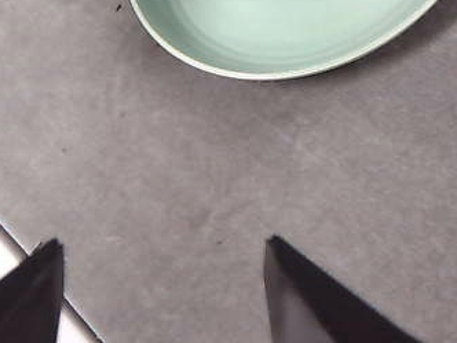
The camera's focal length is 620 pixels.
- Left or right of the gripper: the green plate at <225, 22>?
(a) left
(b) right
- (b) right
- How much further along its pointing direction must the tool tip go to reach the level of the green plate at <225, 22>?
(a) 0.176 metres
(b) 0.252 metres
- (b) 0.252 metres
